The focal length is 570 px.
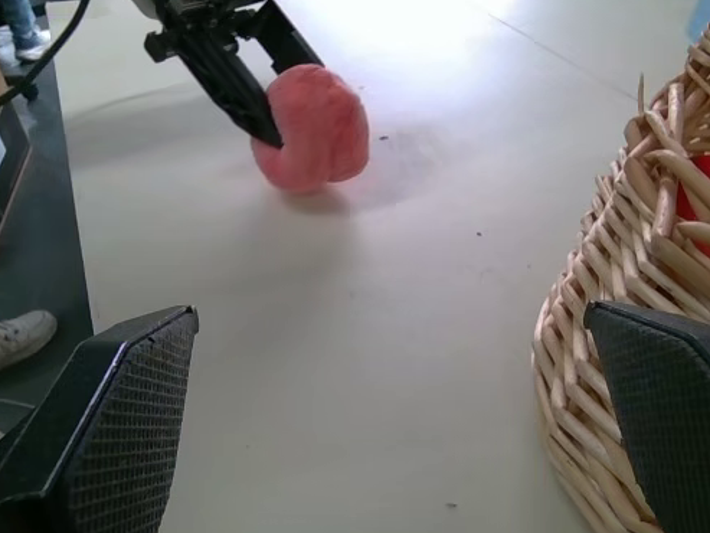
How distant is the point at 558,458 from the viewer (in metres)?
0.19

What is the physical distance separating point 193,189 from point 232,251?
0.07m

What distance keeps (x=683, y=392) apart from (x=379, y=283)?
0.20 m

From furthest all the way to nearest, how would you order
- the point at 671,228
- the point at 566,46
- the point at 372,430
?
the point at 566,46 > the point at 372,430 > the point at 671,228

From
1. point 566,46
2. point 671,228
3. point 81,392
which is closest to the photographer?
point 81,392

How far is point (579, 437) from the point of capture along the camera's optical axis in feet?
0.58

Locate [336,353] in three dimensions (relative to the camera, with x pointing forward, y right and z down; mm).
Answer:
(241, -8, 37)

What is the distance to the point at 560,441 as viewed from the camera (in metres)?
0.19

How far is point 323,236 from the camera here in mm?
305

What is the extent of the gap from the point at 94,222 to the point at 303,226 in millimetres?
118

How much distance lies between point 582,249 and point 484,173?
6.53 inches

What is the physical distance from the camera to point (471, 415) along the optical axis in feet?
0.71

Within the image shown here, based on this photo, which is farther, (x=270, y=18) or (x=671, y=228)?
(x=270, y=18)

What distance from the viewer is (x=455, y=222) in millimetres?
314

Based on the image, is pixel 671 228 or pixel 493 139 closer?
pixel 671 228

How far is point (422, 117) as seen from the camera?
40.8cm

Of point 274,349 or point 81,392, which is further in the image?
point 274,349

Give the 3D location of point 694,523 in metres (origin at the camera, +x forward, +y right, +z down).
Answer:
(0.072, 0.044, 0.033)

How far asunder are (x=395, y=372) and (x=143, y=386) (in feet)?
0.55

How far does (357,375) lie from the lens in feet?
0.76

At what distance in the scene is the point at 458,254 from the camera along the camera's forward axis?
0.958ft

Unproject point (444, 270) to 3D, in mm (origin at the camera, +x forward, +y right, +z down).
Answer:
(283, 44, 2)

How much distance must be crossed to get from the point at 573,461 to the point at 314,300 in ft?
0.43
